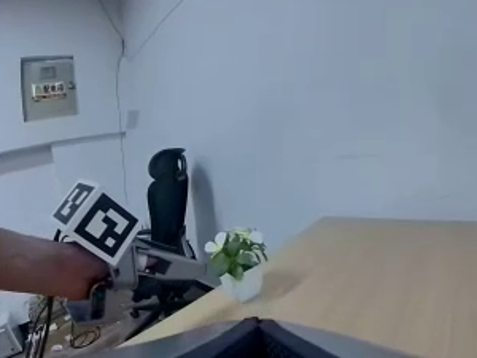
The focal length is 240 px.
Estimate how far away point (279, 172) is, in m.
1.060
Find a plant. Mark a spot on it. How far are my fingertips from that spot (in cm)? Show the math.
Where the fingertips would meet: pixel (244, 321), depth: about 10.7 cm
Plant: pixel (236, 250), depth: about 43.3 cm
Ahead = object depth - fingertip depth = 43.3 - 10.7 = 32.6 cm
Right of the fingertips: about -3.6 cm
Down from the fingertips: about 2.5 cm
Straight-line distance = sqrt(ahead^2 + right^2 + down^2) = sqrt(32.6^2 + (-3.6)^2 + 2.5^2) = 32.9 cm
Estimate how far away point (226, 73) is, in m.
1.097
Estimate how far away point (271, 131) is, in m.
1.028
